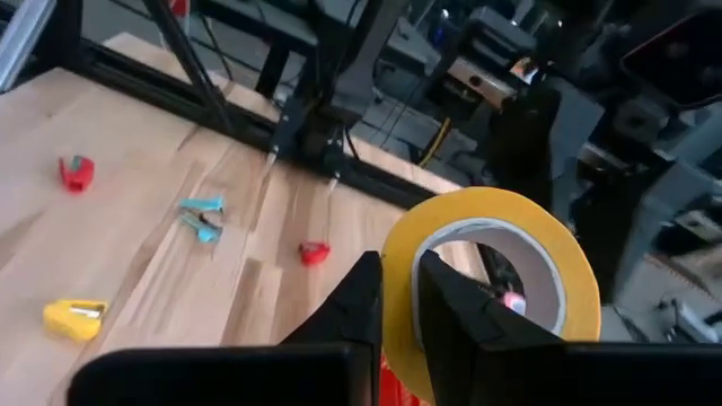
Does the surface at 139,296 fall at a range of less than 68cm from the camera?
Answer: Yes
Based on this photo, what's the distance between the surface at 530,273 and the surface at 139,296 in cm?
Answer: 34.6
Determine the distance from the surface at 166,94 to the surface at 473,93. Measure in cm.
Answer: 52.5
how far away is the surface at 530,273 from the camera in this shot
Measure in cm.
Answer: 11.3
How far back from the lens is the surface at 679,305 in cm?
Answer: 295.7
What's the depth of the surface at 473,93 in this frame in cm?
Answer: 19.5
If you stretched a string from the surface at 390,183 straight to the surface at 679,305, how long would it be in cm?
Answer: 347.0
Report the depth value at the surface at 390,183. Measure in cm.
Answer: 71.0
